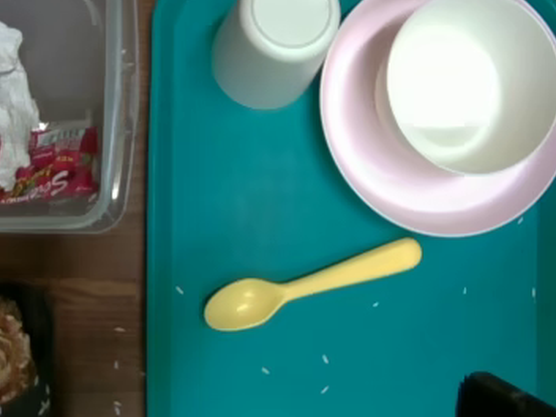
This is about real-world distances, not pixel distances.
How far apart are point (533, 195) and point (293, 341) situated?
20.2cm

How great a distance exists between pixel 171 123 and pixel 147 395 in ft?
0.616

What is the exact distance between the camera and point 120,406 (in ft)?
1.129

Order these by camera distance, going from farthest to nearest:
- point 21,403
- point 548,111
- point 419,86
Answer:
point 419,86
point 548,111
point 21,403

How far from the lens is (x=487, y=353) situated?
1.314ft

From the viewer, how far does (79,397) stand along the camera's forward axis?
33.8 centimetres

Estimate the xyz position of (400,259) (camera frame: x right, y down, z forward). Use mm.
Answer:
(85, 36, 375)

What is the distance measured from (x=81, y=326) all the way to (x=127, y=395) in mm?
58

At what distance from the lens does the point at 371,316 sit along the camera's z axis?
38.1 cm

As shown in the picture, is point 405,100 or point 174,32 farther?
point 405,100

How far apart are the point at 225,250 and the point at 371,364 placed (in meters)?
0.135

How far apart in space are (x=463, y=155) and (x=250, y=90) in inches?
6.54

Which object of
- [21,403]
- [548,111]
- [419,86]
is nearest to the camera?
[21,403]

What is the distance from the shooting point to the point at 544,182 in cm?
39.3

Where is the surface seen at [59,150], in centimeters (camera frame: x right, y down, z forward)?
(-13.4, -3.5, 30.1)

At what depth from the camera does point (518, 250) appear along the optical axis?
0.407 m

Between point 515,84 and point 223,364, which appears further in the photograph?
point 515,84

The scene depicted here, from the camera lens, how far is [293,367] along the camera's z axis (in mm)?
368

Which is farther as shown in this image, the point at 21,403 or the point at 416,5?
the point at 416,5

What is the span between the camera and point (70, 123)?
12.89 inches

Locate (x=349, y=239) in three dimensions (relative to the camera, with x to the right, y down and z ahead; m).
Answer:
(0.050, 0.022, 0.379)

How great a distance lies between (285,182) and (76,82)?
160 mm

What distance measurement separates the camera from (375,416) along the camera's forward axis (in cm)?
38.0
